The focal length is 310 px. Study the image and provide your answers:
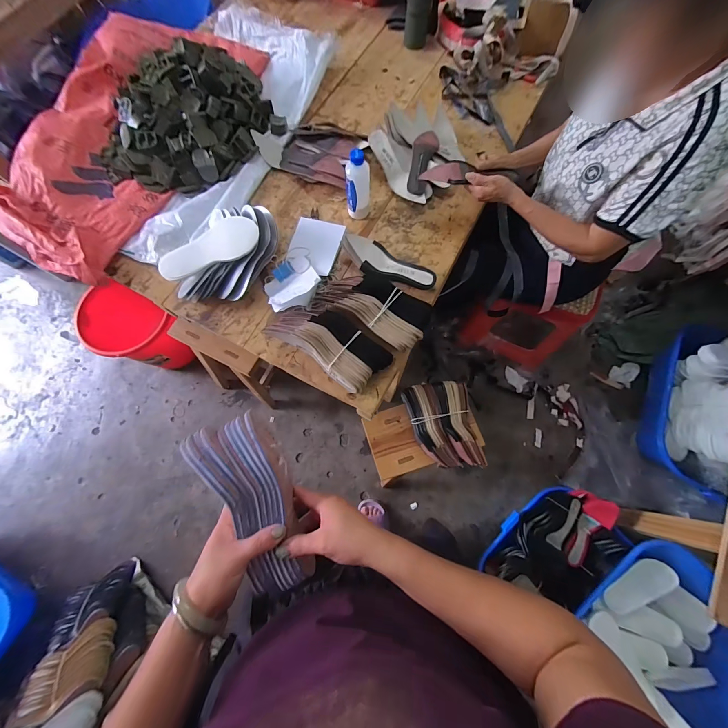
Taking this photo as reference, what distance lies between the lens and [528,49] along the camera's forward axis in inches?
39.85

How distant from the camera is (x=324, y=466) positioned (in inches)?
52.75

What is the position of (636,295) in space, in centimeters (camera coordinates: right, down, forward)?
(131.3, -33.2, 149.9)

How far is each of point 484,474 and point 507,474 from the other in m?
0.091

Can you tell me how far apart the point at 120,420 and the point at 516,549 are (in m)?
1.686

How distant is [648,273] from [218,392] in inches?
82.73

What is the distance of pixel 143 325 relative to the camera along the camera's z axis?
1.443 meters

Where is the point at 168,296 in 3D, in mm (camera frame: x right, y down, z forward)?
(-501, -172, 797)

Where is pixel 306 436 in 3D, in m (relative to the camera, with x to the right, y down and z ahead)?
(-0.252, 0.316, 1.365)

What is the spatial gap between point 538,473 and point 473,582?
1.175 meters

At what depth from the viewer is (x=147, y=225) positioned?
0.842 metres

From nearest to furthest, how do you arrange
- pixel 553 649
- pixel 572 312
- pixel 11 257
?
pixel 553 649, pixel 572 312, pixel 11 257

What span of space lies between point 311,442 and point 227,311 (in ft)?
2.481

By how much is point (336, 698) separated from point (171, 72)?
129.2 centimetres

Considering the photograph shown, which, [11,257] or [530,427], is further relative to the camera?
[11,257]

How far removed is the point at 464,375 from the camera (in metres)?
1.448

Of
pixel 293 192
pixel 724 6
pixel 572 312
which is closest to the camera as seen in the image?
pixel 724 6

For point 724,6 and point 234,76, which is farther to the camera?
point 234,76

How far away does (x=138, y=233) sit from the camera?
837mm

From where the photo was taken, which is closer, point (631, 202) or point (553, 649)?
point (553, 649)

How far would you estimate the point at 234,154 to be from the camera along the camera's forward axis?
2.907 ft

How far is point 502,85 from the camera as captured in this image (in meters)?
1.007

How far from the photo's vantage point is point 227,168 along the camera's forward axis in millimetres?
876
